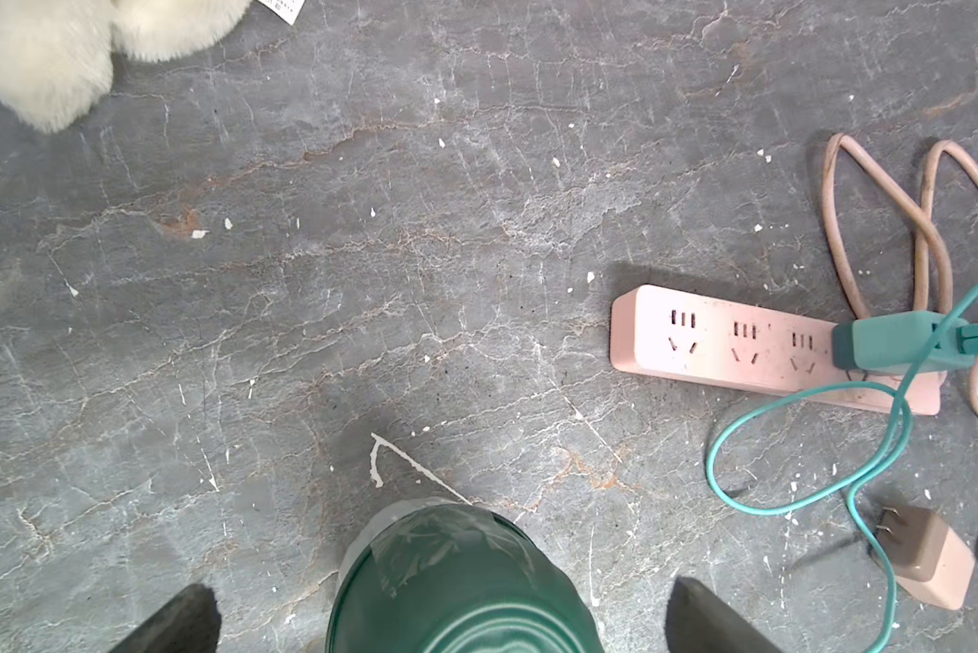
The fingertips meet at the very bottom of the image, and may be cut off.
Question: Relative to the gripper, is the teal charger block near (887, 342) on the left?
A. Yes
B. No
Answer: B

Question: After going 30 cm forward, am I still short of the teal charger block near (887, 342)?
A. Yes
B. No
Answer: B

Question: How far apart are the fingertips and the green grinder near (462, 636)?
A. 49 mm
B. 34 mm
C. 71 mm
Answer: B

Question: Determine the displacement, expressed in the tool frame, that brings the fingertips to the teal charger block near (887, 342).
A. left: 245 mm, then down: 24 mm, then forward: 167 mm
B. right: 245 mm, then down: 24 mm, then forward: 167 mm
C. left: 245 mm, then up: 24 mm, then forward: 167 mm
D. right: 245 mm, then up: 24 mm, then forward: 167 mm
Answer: B

